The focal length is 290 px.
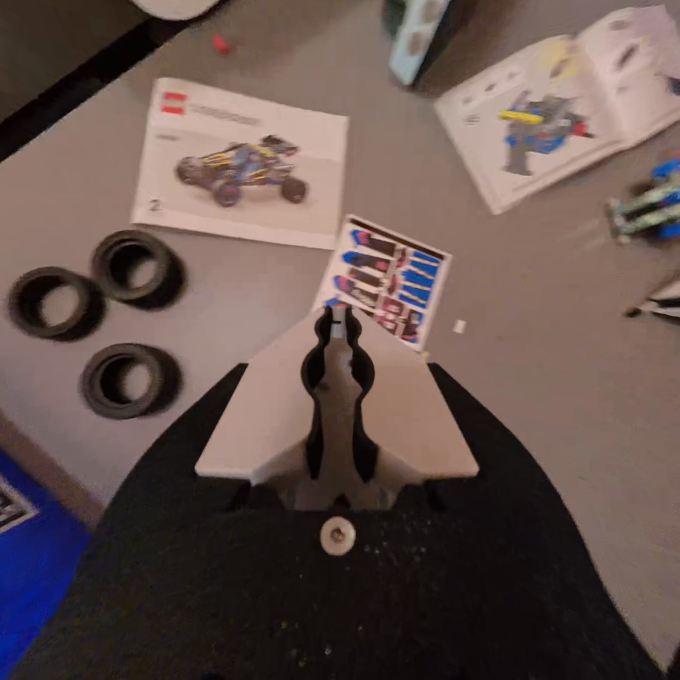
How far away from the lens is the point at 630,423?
0.744ft

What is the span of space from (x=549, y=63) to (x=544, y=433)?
28.6 centimetres

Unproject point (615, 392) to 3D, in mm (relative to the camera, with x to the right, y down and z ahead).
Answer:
(219, 42, 227)

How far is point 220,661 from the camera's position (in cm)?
3.8

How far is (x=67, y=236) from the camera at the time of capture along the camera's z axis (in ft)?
0.597

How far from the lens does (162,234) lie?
19.1 centimetres

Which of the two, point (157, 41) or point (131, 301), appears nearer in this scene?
point (131, 301)

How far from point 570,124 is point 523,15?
11.6 cm

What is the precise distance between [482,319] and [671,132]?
0.849 feet

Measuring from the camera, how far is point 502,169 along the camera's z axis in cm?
22.4

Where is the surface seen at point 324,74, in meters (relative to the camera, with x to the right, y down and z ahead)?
(-0.011, -0.202, 0.217)

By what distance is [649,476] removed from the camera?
0.737 feet

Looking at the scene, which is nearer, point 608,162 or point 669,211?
point 669,211

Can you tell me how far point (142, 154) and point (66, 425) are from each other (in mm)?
181

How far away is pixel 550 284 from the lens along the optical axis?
228mm

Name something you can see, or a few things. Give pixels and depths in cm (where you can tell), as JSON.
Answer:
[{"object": "sticker sheet", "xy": [397, 283], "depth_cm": 21.1}, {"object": "small grey pin", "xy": [338, 322]}]

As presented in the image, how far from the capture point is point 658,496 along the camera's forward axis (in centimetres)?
22.4

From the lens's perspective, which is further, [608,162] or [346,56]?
[608,162]
